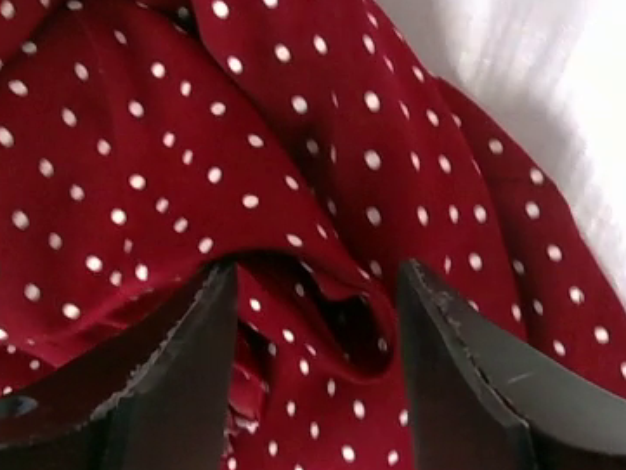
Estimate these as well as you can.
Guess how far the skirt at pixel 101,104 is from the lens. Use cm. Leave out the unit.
16.0
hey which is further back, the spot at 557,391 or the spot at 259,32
spot at 259,32
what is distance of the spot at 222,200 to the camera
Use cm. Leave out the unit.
16.0
